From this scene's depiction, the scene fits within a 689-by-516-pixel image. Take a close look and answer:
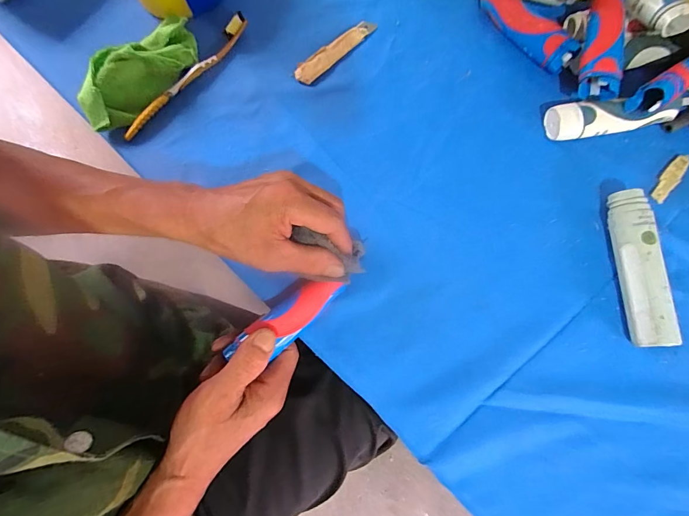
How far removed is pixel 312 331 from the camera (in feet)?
1.133

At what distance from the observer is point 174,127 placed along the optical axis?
39.5 centimetres

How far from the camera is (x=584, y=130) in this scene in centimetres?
36.3

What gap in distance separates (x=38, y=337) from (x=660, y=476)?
20.14 inches

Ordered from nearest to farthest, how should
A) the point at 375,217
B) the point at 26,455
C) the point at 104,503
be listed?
the point at 26,455 < the point at 104,503 < the point at 375,217

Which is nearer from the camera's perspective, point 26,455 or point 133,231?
point 26,455

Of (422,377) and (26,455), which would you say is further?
(422,377)

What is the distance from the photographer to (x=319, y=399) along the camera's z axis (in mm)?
341

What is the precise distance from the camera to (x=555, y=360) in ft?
1.097

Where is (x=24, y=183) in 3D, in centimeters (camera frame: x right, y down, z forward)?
(-23.8, -5.5, 27.7)

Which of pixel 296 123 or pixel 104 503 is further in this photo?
pixel 296 123

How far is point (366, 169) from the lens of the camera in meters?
0.382

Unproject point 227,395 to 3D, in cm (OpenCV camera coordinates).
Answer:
(-8.9, 10.4, 28.3)

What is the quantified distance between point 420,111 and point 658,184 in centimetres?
25.1

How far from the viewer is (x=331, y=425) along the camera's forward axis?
0.337 meters

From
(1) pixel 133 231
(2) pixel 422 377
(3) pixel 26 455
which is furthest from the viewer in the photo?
(2) pixel 422 377

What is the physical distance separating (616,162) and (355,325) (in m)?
0.315

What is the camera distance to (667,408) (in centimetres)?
32.3

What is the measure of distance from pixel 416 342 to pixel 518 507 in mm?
157

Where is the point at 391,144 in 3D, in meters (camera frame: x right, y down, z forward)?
(0.050, -0.119, 0.385)

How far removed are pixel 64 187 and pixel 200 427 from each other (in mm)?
207

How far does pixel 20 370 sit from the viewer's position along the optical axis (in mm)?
254

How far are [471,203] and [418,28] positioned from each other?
0.709 ft
